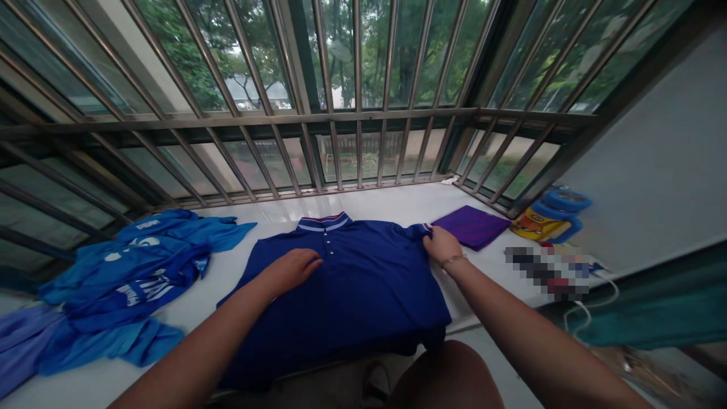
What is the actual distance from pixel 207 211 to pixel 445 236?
962 millimetres

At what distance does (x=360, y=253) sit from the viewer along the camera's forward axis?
0.542 m

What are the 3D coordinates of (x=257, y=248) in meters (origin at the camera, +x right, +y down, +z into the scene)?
(-0.326, 0.212, 0.571)

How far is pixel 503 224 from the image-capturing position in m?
0.625

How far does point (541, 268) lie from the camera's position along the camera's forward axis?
1.604 ft

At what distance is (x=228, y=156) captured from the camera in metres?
0.646

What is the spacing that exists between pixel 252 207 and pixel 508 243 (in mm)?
1028

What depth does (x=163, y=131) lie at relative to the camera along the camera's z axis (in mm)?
547

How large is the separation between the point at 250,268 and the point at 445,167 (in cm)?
106.5

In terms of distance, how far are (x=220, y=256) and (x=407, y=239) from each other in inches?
23.98

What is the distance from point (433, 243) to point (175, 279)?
2.207ft

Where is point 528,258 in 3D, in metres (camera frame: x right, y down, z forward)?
(0.494, 0.230, 0.510)

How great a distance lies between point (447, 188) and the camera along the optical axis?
2.829 feet

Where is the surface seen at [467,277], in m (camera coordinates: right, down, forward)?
(0.223, 0.213, 0.359)

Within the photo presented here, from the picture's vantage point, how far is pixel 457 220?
630mm

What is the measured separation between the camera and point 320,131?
695 millimetres

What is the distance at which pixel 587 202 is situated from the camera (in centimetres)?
48.5
